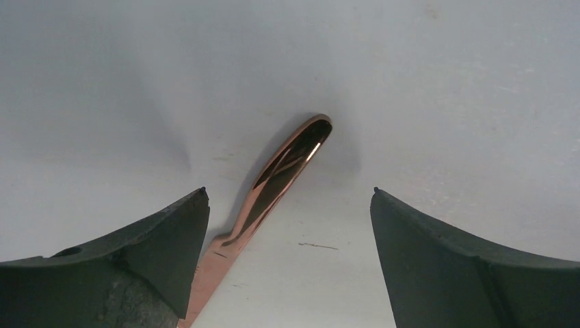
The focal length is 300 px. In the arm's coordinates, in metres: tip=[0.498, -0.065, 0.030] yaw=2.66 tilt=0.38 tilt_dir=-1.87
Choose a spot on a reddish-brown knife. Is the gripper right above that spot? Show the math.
Reddish-brown knife: at (291, 158)
Going straight down, the gripper lands at: (291, 184)
Offset right in the picture ≈ 0.001 m
Offset up in the picture ≈ 0.016 m
Picture right, in the arm's axes = (cos(yaw), sin(yaw)) = (cos(2.66), sin(2.66)) = (-0.886, 0.463)
Picture up, in the arm's axes = (-sin(yaw), cos(yaw)) = (-0.463, -0.886)
Move = offset right × picture right + offset up × picture up = 0.001 × (-0.886, 0.463) + 0.016 × (-0.463, -0.886) = (-0.008, -0.014) m
Goal = tip + move = (0.498, -0.065) + (-0.008, -0.014) = (0.490, -0.079) m
Distance to move = √((-0.008)² + (-0.014)²) = 0.016 m
Lined up (within 0.02 m)? 0.016 < 0.02, so yes
